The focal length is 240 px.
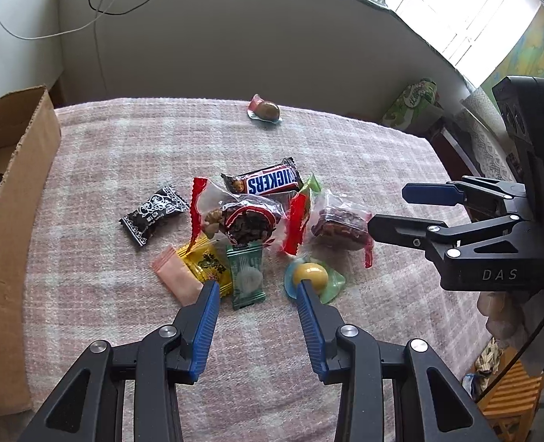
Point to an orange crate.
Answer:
[512, 394]

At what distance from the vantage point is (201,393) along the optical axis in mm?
120

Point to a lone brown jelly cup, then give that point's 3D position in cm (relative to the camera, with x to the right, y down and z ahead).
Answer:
[265,109], at (-0.6, -12.4, 24.8)

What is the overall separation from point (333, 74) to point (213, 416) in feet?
2.728

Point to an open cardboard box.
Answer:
[10,199]

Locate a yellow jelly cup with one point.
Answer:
[312, 275]

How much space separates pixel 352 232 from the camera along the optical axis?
18.4 cm

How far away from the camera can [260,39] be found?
0.491 meters

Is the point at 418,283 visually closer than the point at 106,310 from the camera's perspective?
No

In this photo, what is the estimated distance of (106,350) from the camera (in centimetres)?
5.8

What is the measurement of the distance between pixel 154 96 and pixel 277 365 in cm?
68.7

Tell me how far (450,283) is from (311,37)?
679mm

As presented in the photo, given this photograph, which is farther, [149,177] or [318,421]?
[149,177]

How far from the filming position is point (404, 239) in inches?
4.99

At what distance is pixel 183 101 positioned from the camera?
9.18 inches

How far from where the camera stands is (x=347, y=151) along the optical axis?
28.5 cm

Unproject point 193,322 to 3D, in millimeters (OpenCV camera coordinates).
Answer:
(-30, 39, 82)

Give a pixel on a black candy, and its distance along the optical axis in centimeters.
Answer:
(154,214), 15.7 centimeters

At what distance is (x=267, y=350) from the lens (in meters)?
0.149

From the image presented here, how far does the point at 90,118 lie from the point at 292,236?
237mm

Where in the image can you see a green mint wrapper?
(246, 277)

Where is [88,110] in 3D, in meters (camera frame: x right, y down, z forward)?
(-0.199, -0.123, 0.183)
